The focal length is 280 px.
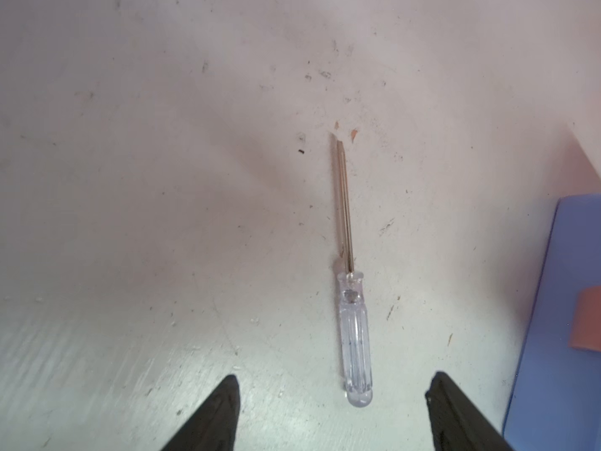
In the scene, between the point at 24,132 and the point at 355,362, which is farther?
the point at 355,362

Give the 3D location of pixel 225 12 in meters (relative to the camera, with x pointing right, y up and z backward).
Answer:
(-0.035, 0.095, -0.141)

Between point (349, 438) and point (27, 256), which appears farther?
point (349, 438)

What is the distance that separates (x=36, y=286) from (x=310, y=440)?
5.80 inches

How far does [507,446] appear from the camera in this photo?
0.194 feet

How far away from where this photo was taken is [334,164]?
6.51 inches

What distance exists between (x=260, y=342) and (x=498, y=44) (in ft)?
0.95

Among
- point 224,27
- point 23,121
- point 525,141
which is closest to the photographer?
point 23,121

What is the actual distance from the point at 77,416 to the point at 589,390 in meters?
0.33

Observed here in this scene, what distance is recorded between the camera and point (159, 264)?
0.13 meters

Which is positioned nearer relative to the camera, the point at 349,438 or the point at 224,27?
the point at 224,27

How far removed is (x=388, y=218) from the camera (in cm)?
18.1

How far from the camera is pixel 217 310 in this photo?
14.1 cm

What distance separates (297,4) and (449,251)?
18.2 centimetres

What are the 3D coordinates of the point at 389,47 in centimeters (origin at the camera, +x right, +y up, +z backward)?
(5.9, 10.9, -18.1)

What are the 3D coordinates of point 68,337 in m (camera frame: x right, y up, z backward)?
(-0.089, -0.041, -0.120)

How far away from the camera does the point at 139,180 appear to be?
129 mm

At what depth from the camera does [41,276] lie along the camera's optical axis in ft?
0.39

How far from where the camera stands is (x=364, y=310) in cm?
17.3

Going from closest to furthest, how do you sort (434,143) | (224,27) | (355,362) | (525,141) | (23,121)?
(23,121) < (224,27) < (355,362) < (434,143) < (525,141)

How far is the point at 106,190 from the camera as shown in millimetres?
125

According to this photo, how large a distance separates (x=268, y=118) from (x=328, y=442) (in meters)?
0.18

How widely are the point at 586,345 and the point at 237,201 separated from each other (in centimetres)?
27.8
